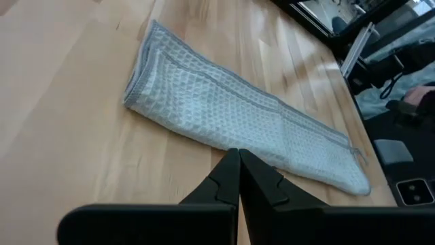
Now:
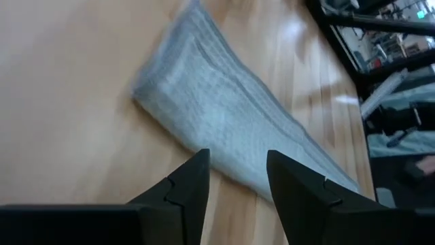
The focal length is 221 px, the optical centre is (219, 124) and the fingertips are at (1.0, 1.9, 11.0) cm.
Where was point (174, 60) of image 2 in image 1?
[149, 71]
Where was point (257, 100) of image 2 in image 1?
[226, 84]
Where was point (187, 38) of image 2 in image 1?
[156, 52]
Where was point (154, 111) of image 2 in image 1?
[143, 111]
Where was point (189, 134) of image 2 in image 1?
[174, 120]
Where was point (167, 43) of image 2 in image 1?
[140, 60]
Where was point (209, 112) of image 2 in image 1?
[186, 102]
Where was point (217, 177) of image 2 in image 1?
[208, 150]
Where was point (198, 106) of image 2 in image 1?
[176, 99]
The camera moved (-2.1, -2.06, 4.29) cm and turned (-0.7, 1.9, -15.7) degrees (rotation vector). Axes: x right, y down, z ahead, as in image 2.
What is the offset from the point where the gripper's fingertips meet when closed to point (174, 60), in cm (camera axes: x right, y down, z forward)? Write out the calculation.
Same point in image 1: (149, 71)
Lens distortion: small
With the camera's turn undone = (149, 71) rotated by (0.7, -1.9, 15.7) degrees = (158, 49)
Parallax in x = 158 - 174 = -16 px
Pixels from centre = 158 - 219 = -61 px
Depth = (focal length * move right - pixels from centre * move ahead) / parallax = (221 * (-2.1) - (-61) * 4.29) / (-16) = (-464.1 - (-261.69)) / (-16) = -202.41 / (-16) = 12.7 cm
Right of the camera = (x - centre x) * depth / focal length = (174 - 219) * 12.7 / 221 = -2.6 cm
Down from the camera = (y - centre y) * depth / focal length = (60 - 124) * 12.7 / 221 = -3.7 cm
From the fingertips = (right, down, depth) - fingertips = (-2.6, -3.7, 12.7) - (1.0, 1.9, 11.0) = (-3.6, -5.6, 1.7) cm
Would closing now pinch that exact spot? no
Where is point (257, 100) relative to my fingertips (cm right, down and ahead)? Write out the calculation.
Same point in image 1: (226, 84)
Lens distortion: small
With the camera's turn undone = (226, 84) rotated by (0.7, -1.9, 15.7) degrees = (230, 84)
Parallax in x = 230 - 257 = -27 px
Pixels from centre = 230 - 219 = 11 px
Depth = (focal length * move right - pixels from centre * move ahead) / parallax = (221 * (-2.1) - 11 * 4.29) / (-27) = (-464.1 - 47.19) / (-27) = -511.29 / (-27) = 18.9 cm
Right of the camera = (x - centre x) * depth / focal length = (257 - 219) * 18.9 / 221 = 3.2 cm
Down from the camera = (y - centre y) * depth / focal length = (100 - 124) * 18.9 / 221 = -2.1 cm
From the fingertips = (right, down, depth) - fingertips = (3.2, -2.1, 18.9) - (1.0, 1.9, 11.0) = (2.2, -4.0, 7.9) cm
Would closing now pinch that exact spot? no
